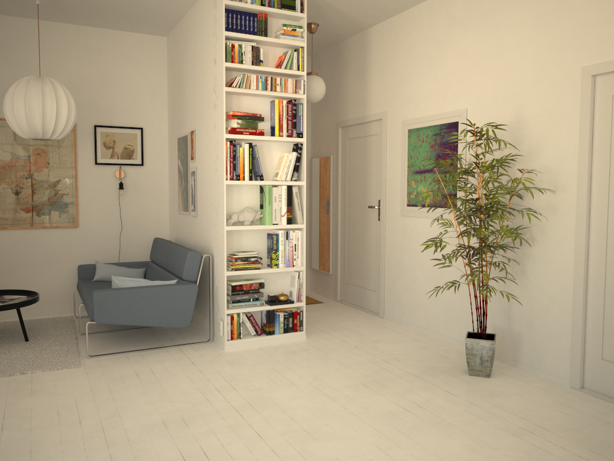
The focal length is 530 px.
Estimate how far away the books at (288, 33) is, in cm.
439.3
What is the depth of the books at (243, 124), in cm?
426.8
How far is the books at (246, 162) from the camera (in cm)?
428.1
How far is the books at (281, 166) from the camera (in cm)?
441.4
